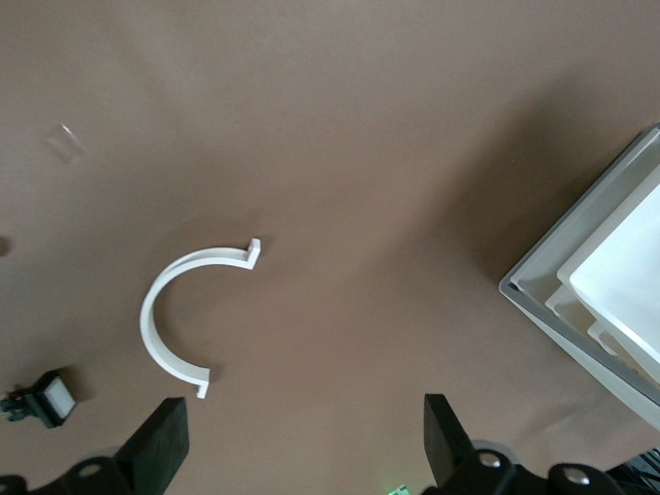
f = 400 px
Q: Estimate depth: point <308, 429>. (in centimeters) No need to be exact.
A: 54 centimeters
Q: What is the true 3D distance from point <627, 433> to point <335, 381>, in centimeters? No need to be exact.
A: 58 centimeters
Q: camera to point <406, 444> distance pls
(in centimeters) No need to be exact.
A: 59 centimeters
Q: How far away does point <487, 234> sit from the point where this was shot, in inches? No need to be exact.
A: 19 inches
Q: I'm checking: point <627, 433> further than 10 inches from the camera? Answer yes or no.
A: yes
